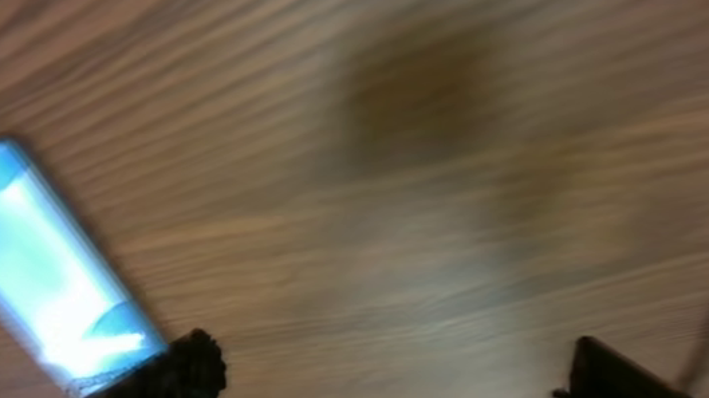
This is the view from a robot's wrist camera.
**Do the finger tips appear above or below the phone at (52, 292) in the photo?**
In the photo, the finger tips are below the phone at (52, 292).

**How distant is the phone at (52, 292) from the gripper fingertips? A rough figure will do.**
Measured from the fingertips, the phone at (52, 292) is 25 centimetres away.

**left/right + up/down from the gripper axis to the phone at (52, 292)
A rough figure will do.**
To center the phone at (52, 292) on the tool axis, the gripper moves 20 centimetres to the left and 8 centimetres down.

